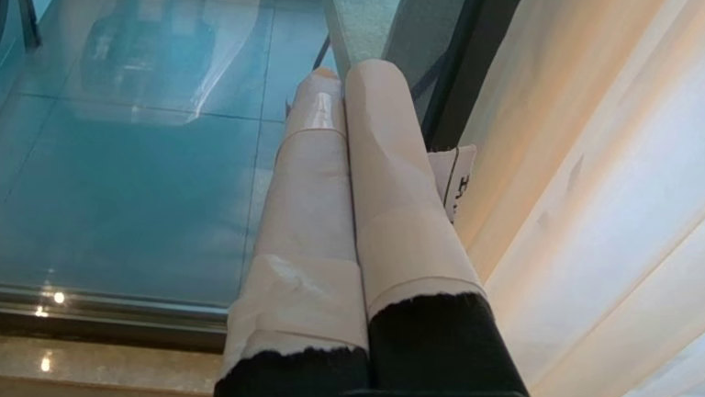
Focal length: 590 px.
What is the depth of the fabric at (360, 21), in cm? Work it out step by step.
Actual size: about 8.6 cm
Edges: (324, 9), (390, 31)
Size in pixels = sqrt((390 - 324)^2 + (31 - 9)^2) = 70 px
Depth = focal length * actual size / size in pixels = 590 * 8.6 / 70 = 72.5 cm
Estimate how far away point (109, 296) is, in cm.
113.5
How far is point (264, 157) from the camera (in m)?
0.894
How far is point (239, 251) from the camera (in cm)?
104.0
